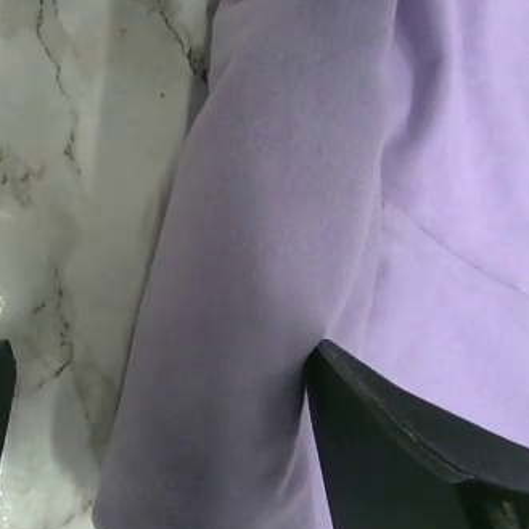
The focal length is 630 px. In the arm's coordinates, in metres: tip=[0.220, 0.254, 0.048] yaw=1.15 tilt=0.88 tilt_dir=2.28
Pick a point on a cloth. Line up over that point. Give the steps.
Cloth: pixel (438, 164)
Where the gripper would land: (157, 355)
Gap right in the image ≈ 0.113 m
Gap up in the image ≈ 0.048 m
Image right, in the arm's axes = (cos(yaw), sin(yaw)) = (cos(1.15), sin(1.15)) = (0.408, 0.913)
Image up, in the arm's axes = (-sin(yaw), cos(yaw)) = (-0.913, 0.408)
Move = gap right × image right + gap up × image up = 0.113 × (0.408, 0.913) + 0.048 × (-0.913, 0.408) = (0.002, 0.123) m
New position = tip + move = (0.220, 0.254) + (0.002, 0.123) = (0.222, 0.377) m
Length of the move = √(0.002² + 0.123²) = 0.123 m
Already lined up (within 0.02 m)? 0.123 ≥ 0.02, so no
